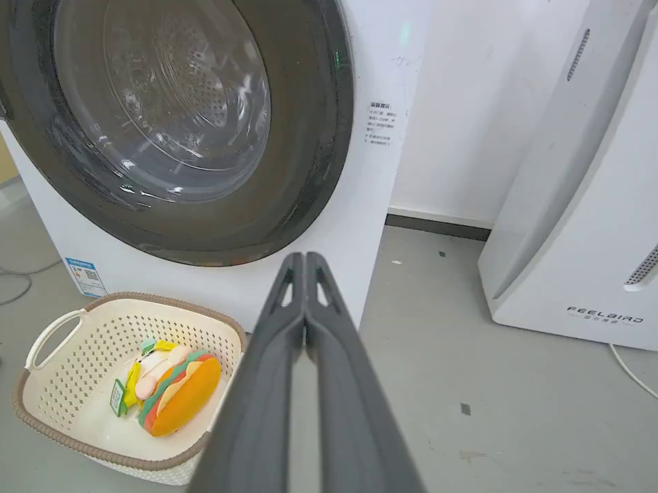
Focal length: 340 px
### Estimate the distance between the camera and the surface at column 552, row 424. Report lengths in mm.
623 mm

### Estimate the distance between the camera and the surface at column 626, row 138. Report lengths in mm.
491 mm

### Estimate the distance between the camera and the surface at column 351, row 120. Report lengths in mm.
341 mm

### Estimate the distance between the camera and the surface at column 152, row 172. Report lengths in mm.
507 mm

### Estimate the distance between the camera and the surface at column 649, row 206. Report lengths in mm.
542 mm

